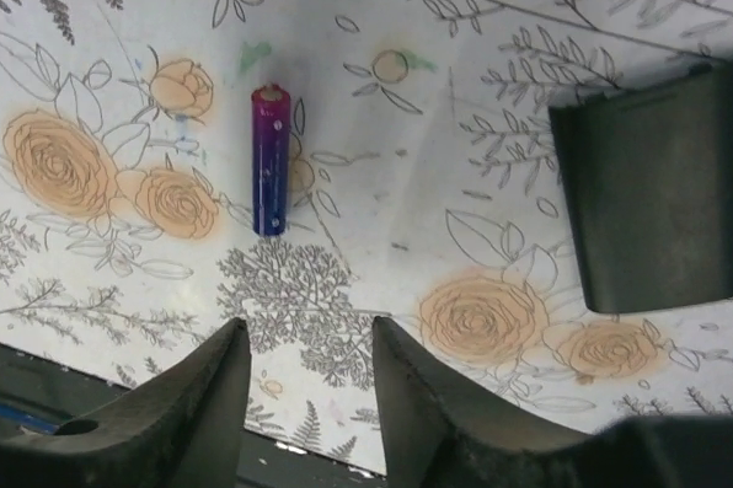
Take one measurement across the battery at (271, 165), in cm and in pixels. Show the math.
Physical size ≈ 4.3 cm
Edge pixels: (271, 84), (271, 235)
Apparent size = 235 − 84 = 151 px
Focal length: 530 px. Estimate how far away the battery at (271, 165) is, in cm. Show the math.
Distance = focal length × physical size ÷ apparent size = 530 × 4.3 ÷ 151 = 15.1 cm
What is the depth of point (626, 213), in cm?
13.2
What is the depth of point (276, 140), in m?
0.14
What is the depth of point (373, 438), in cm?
22.9
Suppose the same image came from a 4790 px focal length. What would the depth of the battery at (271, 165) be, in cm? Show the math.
Distance = focal length × physical size ÷ apparent size = 4790 × 4.3 ÷ 151 = 136.4 cm
